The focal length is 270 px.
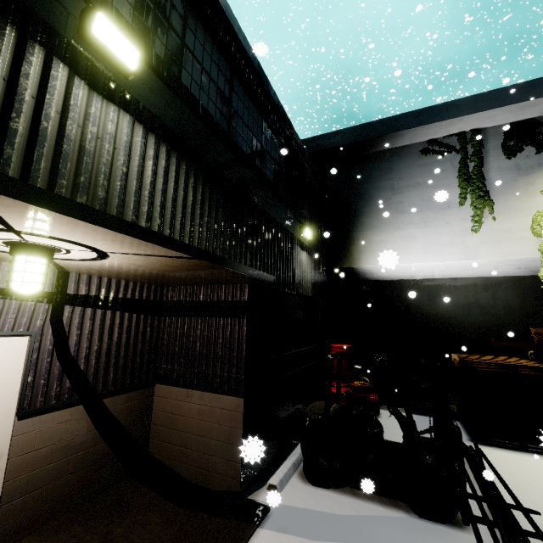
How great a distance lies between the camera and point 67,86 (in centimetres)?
223

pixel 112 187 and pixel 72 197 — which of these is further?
pixel 112 187

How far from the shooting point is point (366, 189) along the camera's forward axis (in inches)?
454

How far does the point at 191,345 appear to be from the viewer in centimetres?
512

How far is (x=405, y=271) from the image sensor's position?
38.8 ft

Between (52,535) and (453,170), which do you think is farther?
(453,170)

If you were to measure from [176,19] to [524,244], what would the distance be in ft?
37.2

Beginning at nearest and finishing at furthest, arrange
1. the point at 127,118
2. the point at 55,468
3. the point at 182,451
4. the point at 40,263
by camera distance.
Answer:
the point at 40,263, the point at 127,118, the point at 55,468, the point at 182,451

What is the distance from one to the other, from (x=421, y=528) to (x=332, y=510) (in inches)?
48.2

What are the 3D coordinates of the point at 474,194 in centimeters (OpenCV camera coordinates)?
(732, -277, 978)

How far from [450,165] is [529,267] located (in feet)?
16.4

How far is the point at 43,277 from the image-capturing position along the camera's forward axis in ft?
12.2

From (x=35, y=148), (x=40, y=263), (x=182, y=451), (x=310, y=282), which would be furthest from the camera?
(x=310, y=282)

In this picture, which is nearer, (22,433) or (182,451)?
(22,433)

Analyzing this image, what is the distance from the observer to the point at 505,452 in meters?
6.20

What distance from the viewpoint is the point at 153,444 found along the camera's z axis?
5.09 metres

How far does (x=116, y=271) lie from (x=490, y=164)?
12353mm

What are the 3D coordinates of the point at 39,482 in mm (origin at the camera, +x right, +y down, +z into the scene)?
(-3050, 2771, 3568)

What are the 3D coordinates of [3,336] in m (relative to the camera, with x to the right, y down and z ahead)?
(-3.29, 0.80, 3.34)

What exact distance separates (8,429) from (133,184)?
342cm

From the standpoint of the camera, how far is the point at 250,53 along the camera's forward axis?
198 inches

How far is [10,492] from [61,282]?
2.60 metres

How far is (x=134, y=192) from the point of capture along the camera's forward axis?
2770 millimetres
